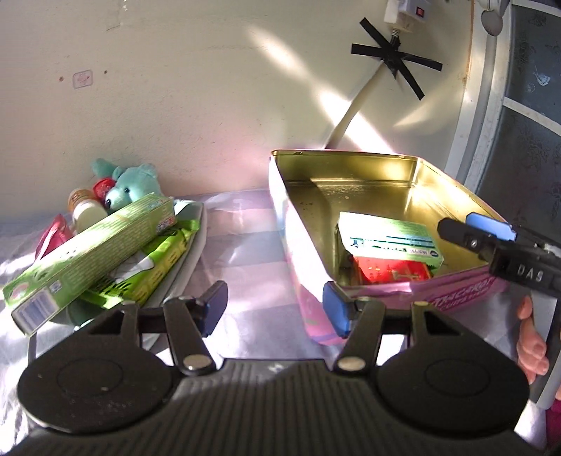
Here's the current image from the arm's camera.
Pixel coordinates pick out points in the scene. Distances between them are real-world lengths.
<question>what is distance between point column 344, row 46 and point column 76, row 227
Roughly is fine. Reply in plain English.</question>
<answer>It comes to 48 centimeters.</answer>
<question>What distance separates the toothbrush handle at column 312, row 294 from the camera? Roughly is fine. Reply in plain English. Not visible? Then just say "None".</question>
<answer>None</answer>
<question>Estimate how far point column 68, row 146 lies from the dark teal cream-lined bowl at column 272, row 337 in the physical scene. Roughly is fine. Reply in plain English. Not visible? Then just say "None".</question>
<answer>None</answer>
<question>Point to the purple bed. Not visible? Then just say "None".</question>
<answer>None</answer>
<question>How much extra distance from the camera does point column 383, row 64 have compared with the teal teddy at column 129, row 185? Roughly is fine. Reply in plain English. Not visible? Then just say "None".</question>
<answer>Point column 383, row 64 is 5 centimeters farther back.</answer>
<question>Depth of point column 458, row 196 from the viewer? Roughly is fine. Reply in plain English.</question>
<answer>Around 36 centimeters.</answer>
